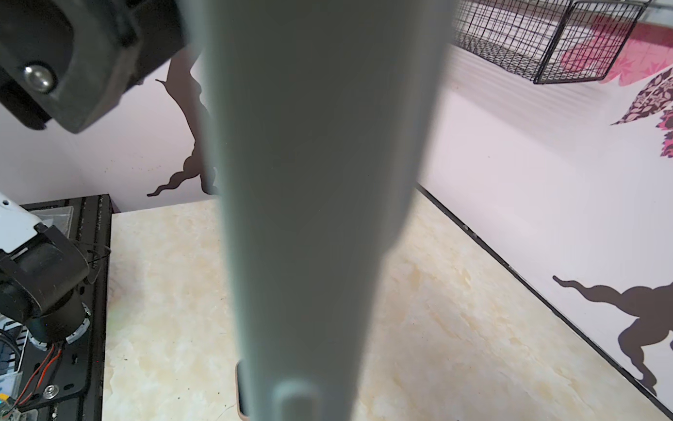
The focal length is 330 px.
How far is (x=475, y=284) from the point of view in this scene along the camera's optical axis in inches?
24.88

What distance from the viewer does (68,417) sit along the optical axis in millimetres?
328

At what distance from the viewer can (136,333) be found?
42.2 cm

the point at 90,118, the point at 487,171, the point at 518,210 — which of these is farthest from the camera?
the point at 487,171

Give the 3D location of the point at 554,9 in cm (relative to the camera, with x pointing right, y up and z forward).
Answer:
(34.8, 30.2, 59.0)

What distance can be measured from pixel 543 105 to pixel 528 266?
284 mm

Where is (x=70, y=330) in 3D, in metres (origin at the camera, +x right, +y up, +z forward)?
(-0.347, -0.146, 0.379)

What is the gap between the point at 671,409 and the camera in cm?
52.5

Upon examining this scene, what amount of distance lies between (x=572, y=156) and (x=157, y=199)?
81.4 centimetres

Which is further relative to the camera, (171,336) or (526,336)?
(526,336)

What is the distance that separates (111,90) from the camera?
0.270 feet

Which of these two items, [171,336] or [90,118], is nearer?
[90,118]

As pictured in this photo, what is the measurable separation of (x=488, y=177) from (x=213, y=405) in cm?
66.4

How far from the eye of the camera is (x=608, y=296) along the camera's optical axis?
0.589 metres

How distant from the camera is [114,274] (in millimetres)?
490

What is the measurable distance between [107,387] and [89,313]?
10.6cm

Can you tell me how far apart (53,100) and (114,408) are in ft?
1.309

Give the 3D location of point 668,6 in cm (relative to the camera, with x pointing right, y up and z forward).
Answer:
(40.7, 23.4, 47.0)

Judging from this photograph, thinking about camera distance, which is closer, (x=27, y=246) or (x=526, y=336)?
(x=27, y=246)

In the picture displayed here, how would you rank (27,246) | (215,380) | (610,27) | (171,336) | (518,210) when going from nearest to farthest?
(27,246), (215,380), (171,336), (610,27), (518,210)

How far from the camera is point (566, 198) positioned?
0.627 m

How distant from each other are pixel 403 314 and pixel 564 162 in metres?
0.376

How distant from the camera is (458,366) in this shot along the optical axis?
490 mm
